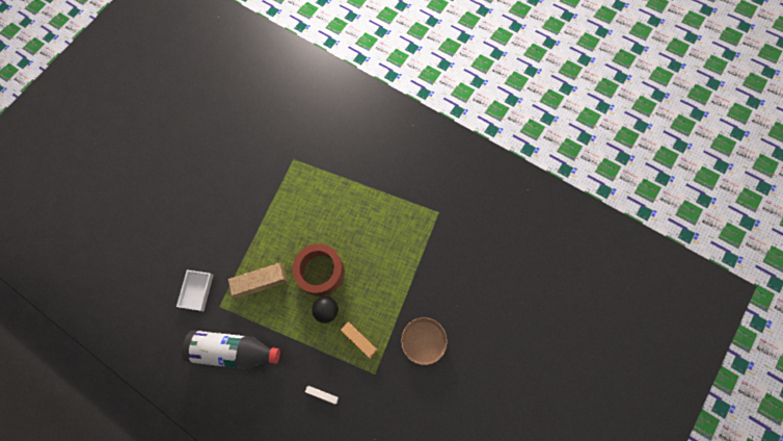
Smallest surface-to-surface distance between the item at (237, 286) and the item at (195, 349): 0.08 metres
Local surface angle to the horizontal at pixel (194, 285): 0 deg
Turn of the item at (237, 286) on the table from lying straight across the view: 17 deg
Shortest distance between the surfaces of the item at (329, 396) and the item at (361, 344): 0.10 metres
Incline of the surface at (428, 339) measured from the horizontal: 0 deg
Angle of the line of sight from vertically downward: 17 deg
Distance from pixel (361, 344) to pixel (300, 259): 0.22 metres
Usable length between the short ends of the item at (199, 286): 0.08 metres
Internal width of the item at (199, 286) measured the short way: 0.05 metres
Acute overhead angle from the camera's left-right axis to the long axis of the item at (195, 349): 6 deg
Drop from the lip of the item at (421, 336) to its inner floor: 0.03 metres
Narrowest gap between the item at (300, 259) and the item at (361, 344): 0.08 metres
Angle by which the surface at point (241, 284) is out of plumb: 90 deg
